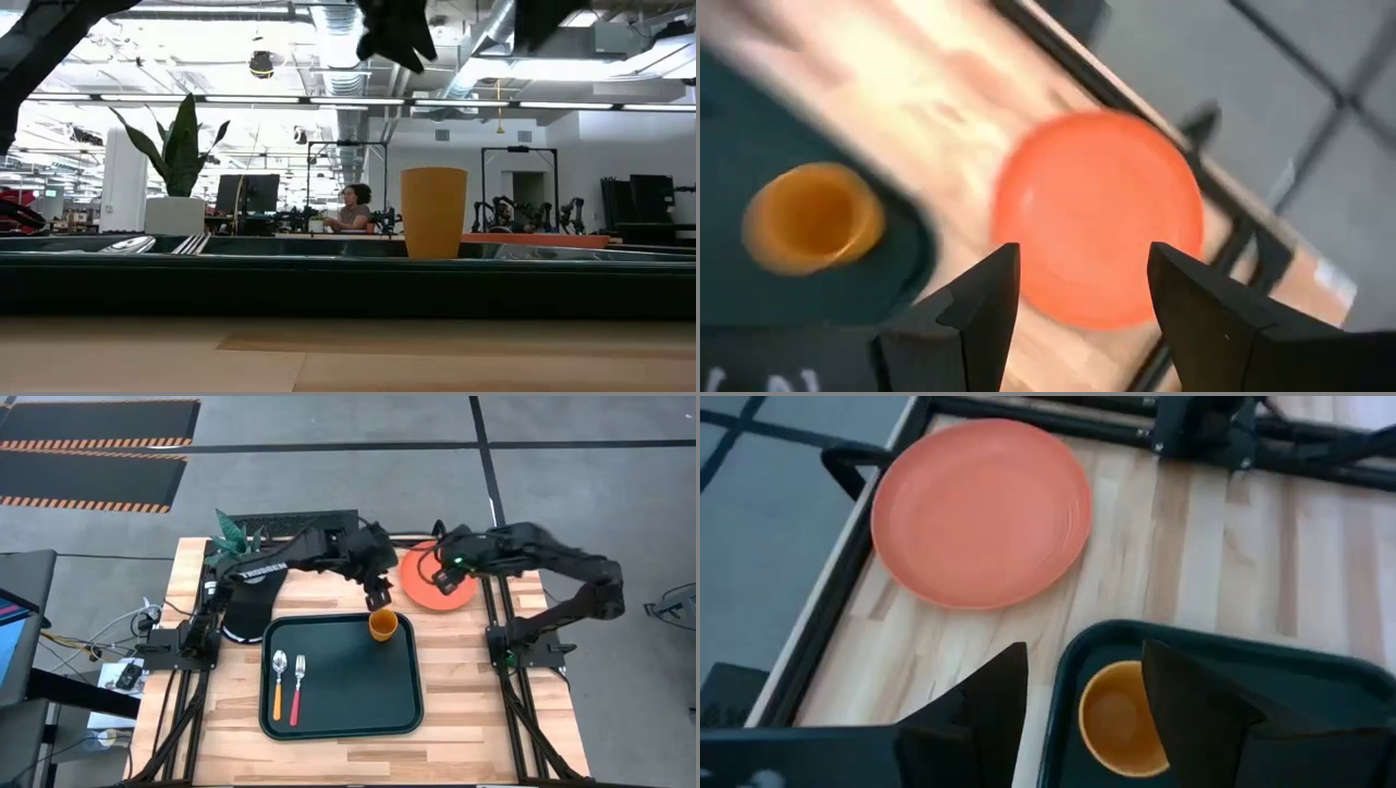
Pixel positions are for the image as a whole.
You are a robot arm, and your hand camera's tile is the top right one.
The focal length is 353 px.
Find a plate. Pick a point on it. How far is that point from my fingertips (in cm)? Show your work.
Where the fingertips would meet: at (1085, 256), depth ≈ 10.9 cm
Plate: at (1080, 276), depth ≈ 41.7 cm
Forward = object depth − fingertip depth = 41.7 − 10.9 = 30.8 cm
Right of the fingertips ≈ 2.4 cm
Down from the fingertips ≈ 7.7 cm
Distance = √(forward² + right² + down²) = √(30.8² + 2.4² + 7.7²) = 31.8 cm
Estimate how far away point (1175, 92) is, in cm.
161.7
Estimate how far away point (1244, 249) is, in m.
0.47
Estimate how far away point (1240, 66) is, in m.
1.74
